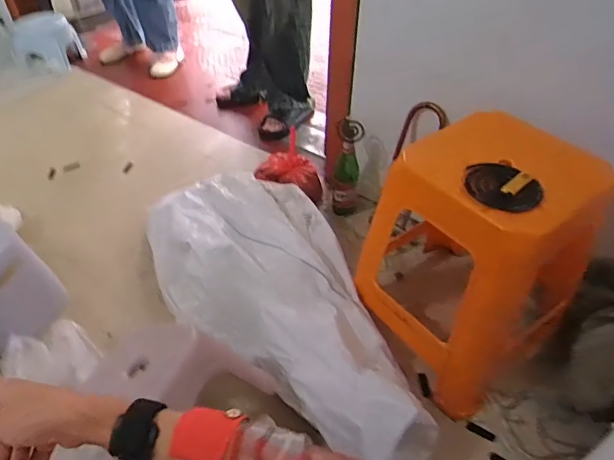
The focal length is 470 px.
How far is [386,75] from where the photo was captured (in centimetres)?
125.3

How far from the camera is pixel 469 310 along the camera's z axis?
934 mm

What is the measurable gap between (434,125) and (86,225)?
1.07m

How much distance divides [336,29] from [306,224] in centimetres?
54.6

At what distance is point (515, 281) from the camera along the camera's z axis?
33.81 inches

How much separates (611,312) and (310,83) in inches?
62.53

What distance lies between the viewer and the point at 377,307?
1.09 metres

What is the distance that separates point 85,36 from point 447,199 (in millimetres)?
2410

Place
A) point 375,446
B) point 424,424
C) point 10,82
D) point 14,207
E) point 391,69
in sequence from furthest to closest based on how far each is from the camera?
point 10,82
point 14,207
point 391,69
point 424,424
point 375,446

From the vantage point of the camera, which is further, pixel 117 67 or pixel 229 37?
pixel 229 37

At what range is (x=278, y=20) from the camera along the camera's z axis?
5.235ft

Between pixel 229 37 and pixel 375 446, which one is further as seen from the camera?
pixel 229 37

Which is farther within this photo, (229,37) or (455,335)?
(229,37)

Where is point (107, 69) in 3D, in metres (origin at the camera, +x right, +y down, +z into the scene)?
(-1.031, -0.830, 2.344)

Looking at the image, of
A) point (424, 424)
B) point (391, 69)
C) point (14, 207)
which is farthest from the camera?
point (14, 207)

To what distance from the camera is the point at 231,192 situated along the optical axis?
1243 millimetres

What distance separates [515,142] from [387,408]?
59.0 centimetres

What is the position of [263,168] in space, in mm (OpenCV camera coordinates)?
(-146, -202, 1536)

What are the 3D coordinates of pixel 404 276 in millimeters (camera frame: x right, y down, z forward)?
(273, 131, 1339)

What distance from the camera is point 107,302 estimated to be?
1228mm

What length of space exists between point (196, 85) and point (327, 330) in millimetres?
1536

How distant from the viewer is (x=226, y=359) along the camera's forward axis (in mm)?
814

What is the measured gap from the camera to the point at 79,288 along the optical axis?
1246 millimetres
